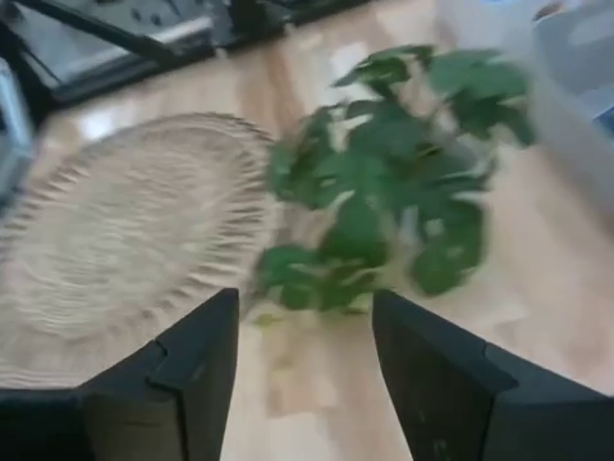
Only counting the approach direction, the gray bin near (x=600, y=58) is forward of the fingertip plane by 28.6 centimetres.
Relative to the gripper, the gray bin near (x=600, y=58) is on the right.
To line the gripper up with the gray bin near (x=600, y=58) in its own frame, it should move 27.5 centimetres right and 7.2 centimetres up.
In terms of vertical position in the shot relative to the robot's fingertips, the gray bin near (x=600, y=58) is further up.
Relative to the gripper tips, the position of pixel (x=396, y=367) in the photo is lower.
